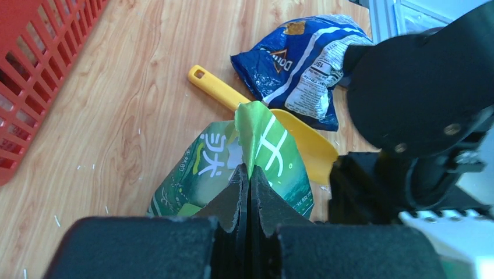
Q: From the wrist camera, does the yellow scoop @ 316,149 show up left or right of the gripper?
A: Confirmed: right.
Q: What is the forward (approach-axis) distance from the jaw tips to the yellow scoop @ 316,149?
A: Roughly 0.111 metres ahead of the tips.
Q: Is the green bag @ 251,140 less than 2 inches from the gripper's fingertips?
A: yes
